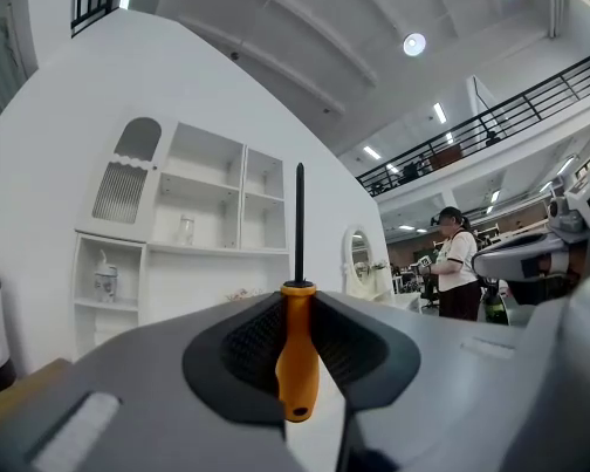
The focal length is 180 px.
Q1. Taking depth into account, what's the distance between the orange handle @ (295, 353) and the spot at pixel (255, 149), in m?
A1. 1.051 metres

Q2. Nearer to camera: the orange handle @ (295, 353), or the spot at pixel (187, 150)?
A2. The orange handle @ (295, 353), I think.

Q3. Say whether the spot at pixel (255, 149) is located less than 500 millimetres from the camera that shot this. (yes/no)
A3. no

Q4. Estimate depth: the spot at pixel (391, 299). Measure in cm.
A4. Roughly 168.3 centimetres from the viewpoint.

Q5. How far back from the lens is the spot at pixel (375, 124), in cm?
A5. Maybe 461.6 centimetres.

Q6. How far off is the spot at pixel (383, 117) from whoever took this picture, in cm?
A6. 432.9 centimetres.

